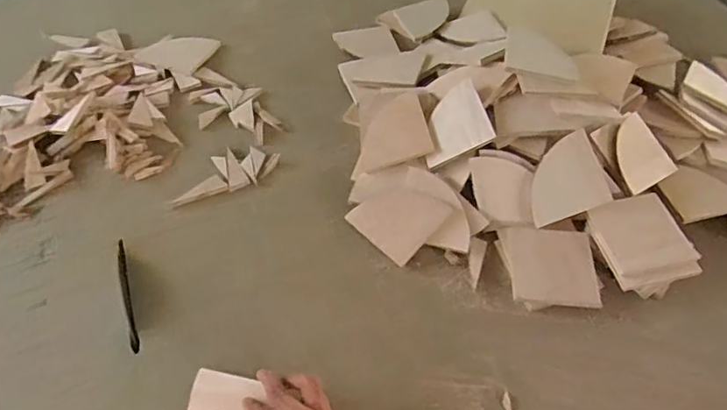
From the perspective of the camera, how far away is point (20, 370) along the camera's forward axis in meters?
0.60

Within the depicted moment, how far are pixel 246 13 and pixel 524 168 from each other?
1.748ft

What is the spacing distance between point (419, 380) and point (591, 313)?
22.6cm

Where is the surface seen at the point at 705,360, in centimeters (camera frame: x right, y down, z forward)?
(39.3, 17.9, 64.0)

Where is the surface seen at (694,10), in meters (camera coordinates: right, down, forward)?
(0.620, -0.364, 1.041)

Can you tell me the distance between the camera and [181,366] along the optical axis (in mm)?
613

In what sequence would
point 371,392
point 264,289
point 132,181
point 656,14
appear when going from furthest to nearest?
point 656,14, point 132,181, point 264,289, point 371,392

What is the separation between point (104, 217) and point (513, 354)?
535 mm

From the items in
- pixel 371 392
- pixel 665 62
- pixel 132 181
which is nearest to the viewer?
pixel 371 392

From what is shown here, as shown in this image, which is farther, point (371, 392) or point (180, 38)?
point (180, 38)

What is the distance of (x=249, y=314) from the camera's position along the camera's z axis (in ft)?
2.12

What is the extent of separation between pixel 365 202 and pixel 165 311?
0.905 ft

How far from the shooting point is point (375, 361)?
620 millimetres

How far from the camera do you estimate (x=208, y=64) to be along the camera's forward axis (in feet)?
2.96

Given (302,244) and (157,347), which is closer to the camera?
(157,347)

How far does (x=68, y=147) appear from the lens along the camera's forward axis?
762mm

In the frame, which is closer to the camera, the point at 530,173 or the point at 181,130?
the point at 530,173

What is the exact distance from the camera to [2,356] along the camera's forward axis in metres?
0.61

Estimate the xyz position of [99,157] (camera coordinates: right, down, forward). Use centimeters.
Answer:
(-36.7, -6.6, 76.9)

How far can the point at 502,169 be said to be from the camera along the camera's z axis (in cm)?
72.5

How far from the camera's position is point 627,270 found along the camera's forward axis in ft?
2.17

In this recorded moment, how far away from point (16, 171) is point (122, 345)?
0.992ft

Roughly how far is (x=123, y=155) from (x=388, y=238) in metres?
0.39
